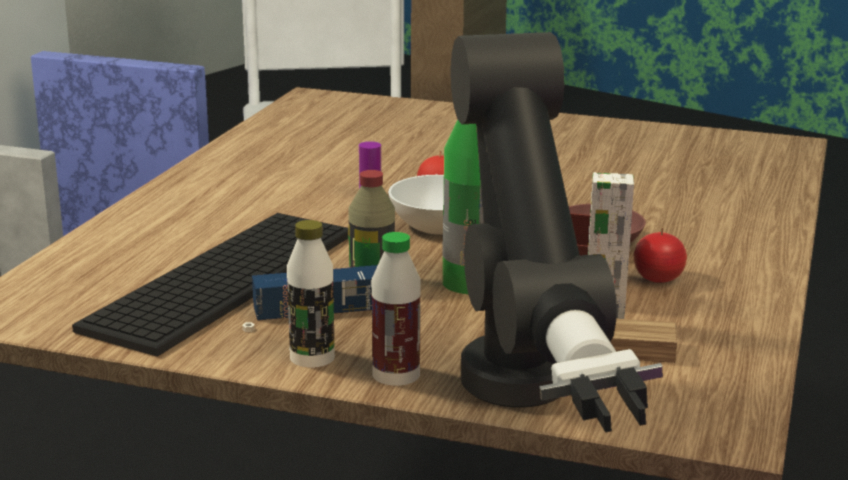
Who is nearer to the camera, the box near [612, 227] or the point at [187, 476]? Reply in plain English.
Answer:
The box near [612, 227] is closest.
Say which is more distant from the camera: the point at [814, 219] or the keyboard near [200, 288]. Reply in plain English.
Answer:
The point at [814, 219].
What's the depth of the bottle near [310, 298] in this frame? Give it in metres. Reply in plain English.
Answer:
That's 1.48 metres.
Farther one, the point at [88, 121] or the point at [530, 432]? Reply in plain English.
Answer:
The farther one is the point at [88, 121].
